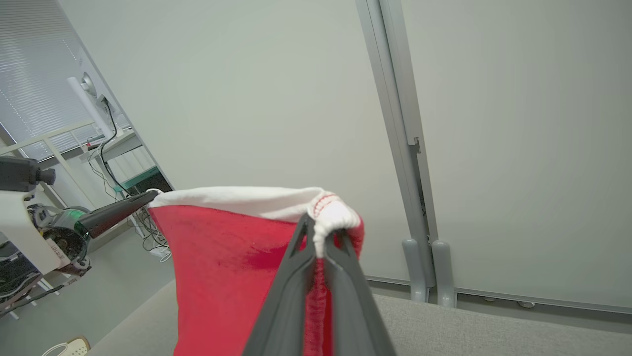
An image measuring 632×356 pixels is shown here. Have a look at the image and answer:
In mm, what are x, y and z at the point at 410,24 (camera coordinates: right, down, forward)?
(159, -290, 400)

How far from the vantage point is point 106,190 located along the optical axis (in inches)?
92.41

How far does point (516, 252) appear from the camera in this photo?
497 mm

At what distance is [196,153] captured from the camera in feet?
2.934

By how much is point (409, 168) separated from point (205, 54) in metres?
0.602

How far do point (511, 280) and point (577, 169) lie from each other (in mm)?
279

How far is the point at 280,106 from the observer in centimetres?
61.1

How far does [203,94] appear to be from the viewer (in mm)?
721

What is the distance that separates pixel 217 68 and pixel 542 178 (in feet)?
2.515

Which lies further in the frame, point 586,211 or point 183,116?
point 183,116

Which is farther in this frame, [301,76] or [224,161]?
[224,161]

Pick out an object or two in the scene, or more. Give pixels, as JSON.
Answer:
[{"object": "red cloth", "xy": [221, 277]}]

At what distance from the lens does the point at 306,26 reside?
1.588 feet

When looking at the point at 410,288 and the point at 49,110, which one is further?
the point at 49,110

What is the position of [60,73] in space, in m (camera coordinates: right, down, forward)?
(-2.317, -1.130, 2.085)

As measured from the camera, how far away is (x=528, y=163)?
0.412 metres

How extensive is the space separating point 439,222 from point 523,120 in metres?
0.254

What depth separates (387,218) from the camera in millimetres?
619
